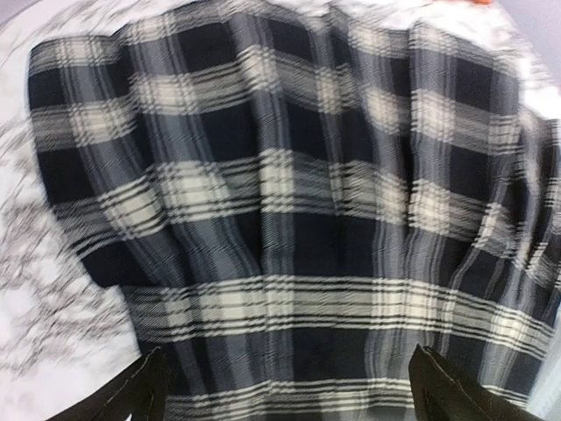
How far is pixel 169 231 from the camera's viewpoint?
0.588ft

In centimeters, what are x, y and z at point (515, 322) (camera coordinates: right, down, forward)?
(25.8, 11.9, 24.8)

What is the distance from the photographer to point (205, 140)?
0.625ft

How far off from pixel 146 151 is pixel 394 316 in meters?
0.217

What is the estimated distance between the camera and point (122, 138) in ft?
0.585

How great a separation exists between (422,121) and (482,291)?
0.169 m

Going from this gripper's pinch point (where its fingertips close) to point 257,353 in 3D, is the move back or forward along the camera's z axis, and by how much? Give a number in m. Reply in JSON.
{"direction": "forward", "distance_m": 0.093}

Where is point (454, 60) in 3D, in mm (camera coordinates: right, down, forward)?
(173, -159, 241)

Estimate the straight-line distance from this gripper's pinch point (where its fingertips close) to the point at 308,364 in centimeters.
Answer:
11.2

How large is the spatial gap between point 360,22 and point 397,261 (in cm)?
26.2

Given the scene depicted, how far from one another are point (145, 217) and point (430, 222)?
21.8 cm

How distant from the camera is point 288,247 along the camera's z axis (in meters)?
0.194

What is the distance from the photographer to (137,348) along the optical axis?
183 millimetres

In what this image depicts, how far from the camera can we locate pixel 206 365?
7.03 inches

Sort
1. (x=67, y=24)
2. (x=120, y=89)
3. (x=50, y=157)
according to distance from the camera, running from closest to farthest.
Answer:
(x=50, y=157) < (x=120, y=89) < (x=67, y=24)

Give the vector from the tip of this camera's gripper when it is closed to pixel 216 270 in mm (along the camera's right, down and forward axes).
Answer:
(-45, -19, 89)

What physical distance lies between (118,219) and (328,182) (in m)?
0.145

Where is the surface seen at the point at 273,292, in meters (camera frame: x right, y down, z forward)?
(-0.008, 0.050, 0.192)

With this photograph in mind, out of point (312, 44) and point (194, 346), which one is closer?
point (194, 346)

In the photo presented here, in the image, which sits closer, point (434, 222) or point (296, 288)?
point (296, 288)

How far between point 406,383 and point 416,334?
44 mm

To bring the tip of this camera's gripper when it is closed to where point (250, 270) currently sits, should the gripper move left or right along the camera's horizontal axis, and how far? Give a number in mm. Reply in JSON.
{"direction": "left", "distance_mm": 24}

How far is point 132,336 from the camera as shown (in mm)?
185

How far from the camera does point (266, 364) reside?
0.614 ft

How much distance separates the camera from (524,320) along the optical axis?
25.1 cm

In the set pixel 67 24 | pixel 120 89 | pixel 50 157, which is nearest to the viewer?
pixel 50 157

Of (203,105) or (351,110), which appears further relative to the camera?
(351,110)
